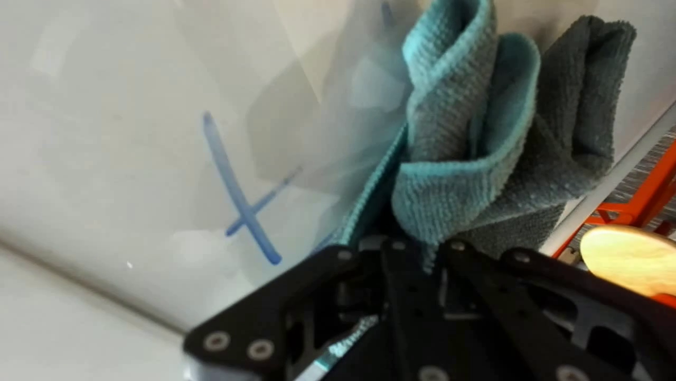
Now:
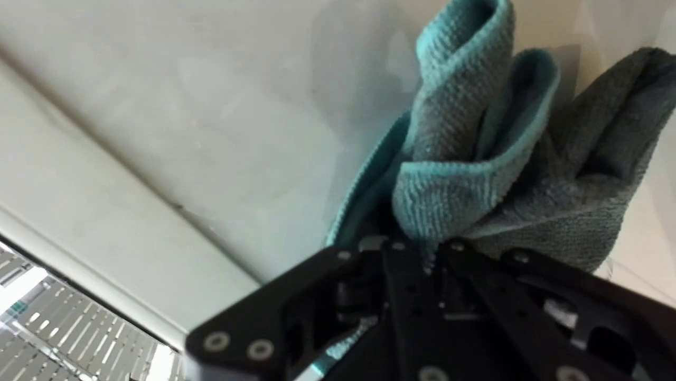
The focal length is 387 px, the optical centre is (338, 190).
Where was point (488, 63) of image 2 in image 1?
moved
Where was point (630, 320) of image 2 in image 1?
on the gripper
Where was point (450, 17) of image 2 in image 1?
moved
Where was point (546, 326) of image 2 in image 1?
on the gripper
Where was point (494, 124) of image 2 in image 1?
moved
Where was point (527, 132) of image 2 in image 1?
moved
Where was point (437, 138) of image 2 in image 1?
moved
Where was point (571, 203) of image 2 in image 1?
moved
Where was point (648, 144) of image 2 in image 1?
moved
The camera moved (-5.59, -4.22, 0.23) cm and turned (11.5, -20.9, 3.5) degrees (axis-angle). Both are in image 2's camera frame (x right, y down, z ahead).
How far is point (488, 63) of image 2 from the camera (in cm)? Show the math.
Same point in image 1: it moved, so can't triangulate
Depth ≈ 11.2 cm
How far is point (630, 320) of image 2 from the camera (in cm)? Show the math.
Same point in image 1: it moves with the camera, so can't triangulate
Depth ≈ 9.7 cm
